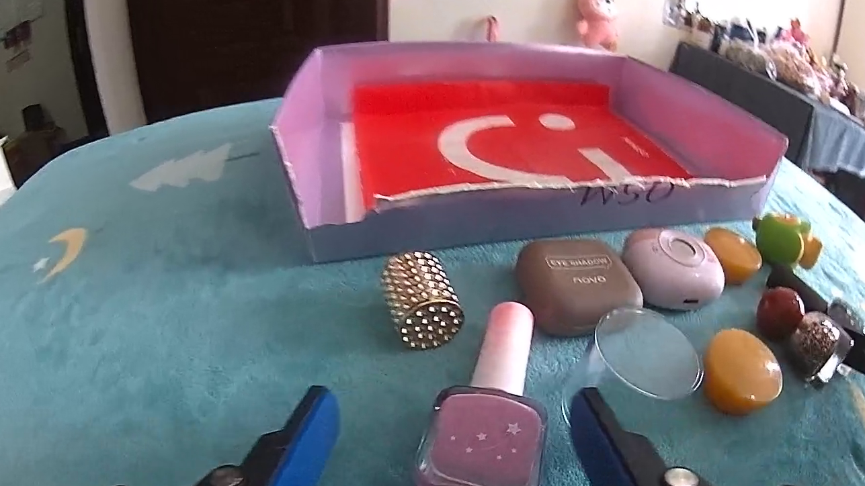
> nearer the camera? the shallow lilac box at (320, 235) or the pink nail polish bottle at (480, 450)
pink nail polish bottle
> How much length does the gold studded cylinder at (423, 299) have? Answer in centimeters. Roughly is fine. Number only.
4
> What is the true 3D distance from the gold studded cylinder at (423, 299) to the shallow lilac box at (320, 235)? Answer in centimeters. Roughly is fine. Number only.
6
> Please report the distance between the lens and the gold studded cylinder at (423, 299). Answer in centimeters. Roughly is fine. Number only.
14
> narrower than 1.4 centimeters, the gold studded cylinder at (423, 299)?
no
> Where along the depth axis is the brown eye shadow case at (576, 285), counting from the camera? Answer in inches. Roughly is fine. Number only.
6
